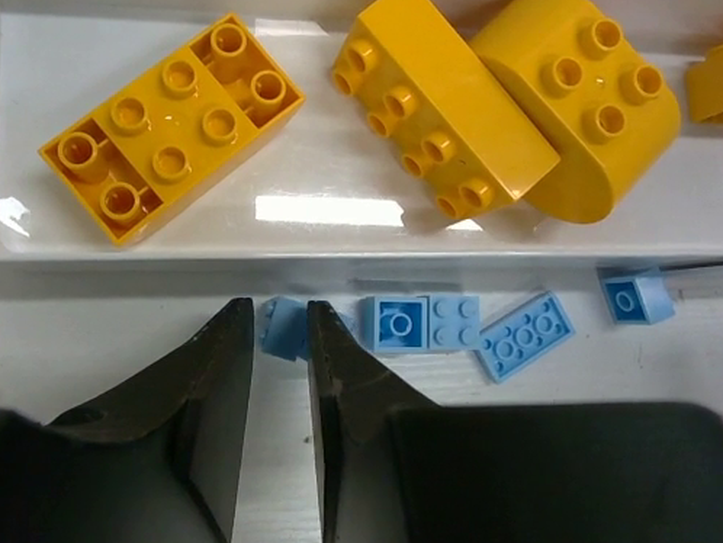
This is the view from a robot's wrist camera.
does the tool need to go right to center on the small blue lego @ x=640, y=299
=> Yes
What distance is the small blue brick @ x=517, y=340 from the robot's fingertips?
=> My estimate: 3.0 inches.
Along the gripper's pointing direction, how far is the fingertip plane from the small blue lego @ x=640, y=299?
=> Estimated 0.6 inches.
